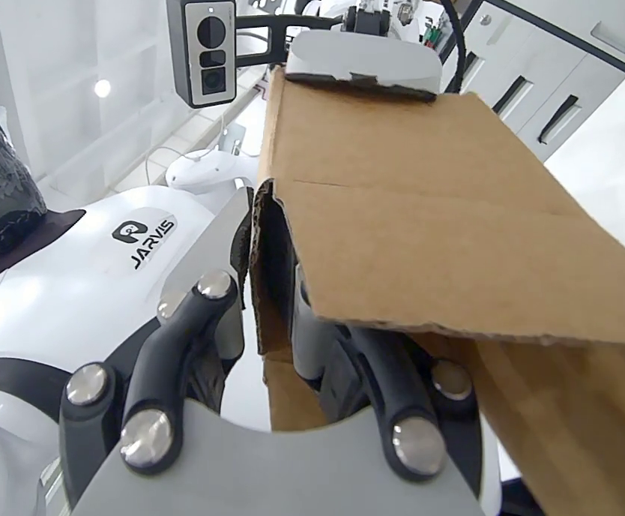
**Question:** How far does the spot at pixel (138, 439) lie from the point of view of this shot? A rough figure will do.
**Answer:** 0.06 metres.

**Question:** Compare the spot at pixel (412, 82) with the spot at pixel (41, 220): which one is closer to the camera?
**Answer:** The spot at pixel (412, 82).

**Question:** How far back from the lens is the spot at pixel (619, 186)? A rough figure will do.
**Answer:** 0.49 metres.

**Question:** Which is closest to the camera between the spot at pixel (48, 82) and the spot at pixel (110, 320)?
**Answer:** The spot at pixel (110, 320).

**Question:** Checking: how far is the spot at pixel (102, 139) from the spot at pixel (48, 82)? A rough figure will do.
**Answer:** 1.17 metres.

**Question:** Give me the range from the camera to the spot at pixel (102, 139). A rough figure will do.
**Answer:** 4.90 metres.

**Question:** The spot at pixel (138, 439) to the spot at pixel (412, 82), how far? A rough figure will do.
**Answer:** 0.16 metres.

